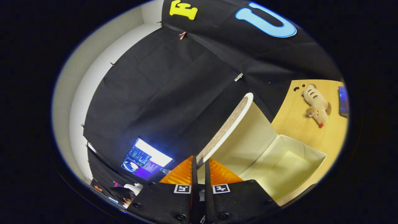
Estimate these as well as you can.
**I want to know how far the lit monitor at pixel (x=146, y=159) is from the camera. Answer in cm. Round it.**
65 centimetres

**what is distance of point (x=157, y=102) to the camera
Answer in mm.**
751 millimetres

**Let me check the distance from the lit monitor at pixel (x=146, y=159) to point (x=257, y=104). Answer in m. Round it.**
1.10 metres

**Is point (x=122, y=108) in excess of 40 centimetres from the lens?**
yes

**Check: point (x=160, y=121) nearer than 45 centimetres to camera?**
no

